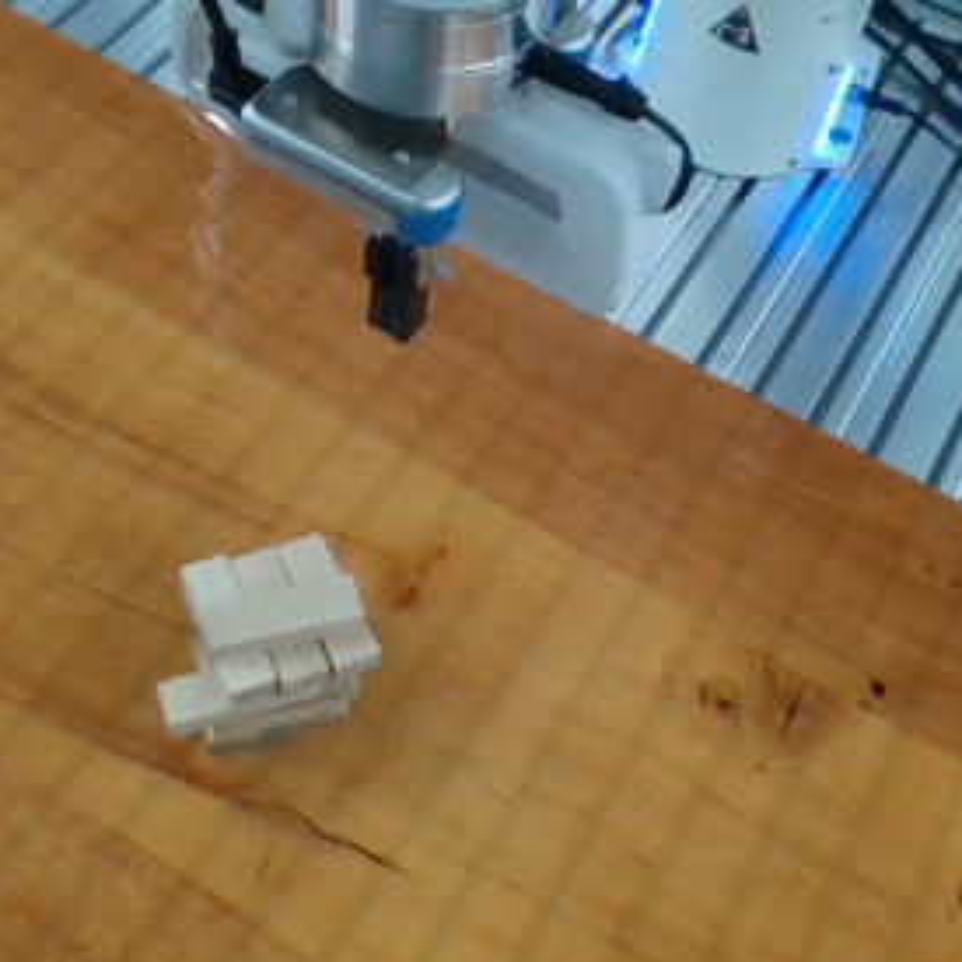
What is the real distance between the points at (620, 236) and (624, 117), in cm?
4.2
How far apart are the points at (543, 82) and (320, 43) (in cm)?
7.6
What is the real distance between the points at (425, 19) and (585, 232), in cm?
10.0
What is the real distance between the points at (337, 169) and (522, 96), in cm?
9.0
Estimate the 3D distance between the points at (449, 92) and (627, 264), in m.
0.091
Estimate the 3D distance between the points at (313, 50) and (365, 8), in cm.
4.1
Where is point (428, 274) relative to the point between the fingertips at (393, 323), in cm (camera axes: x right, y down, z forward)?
1.7, -1.9, -4.1
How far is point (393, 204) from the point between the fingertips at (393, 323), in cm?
9.8
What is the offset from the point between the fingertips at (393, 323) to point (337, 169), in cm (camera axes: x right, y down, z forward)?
-1.6, -5.6, -8.4
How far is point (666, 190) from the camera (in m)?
0.536
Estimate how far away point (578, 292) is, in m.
0.573
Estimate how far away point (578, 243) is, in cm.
55.5
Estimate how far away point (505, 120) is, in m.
0.540
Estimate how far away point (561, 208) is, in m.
0.548
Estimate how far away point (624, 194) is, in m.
0.536
